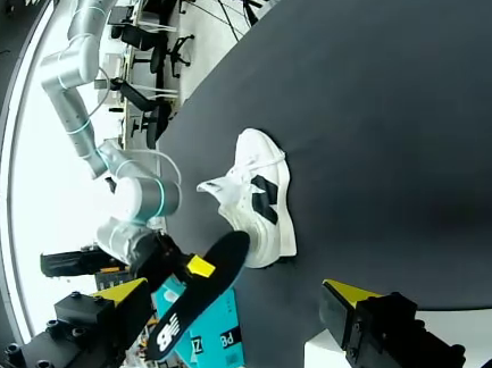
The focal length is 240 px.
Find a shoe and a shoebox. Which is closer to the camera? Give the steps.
Shoe: pixel (252, 190), depth: about 45.2 cm
Shoebox: pixel (211, 349), depth: about 58.8 cm
Compare the depths: 45.2 < 58.8
Closer to the camera: shoe
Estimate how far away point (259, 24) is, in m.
0.51
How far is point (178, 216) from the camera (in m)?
1.02
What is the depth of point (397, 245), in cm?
28.9
